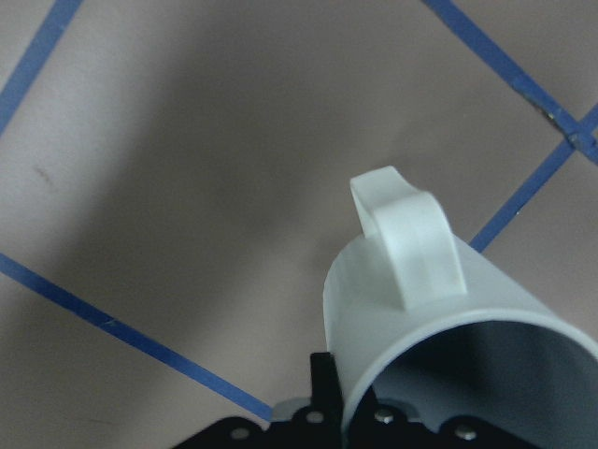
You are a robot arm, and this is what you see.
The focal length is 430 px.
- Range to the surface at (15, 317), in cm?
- Close to 21.9 cm.
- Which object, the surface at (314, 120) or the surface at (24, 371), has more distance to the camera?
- The surface at (24, 371) is the more distant one.
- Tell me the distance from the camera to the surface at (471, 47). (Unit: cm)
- I'd estimate 19.4 cm.
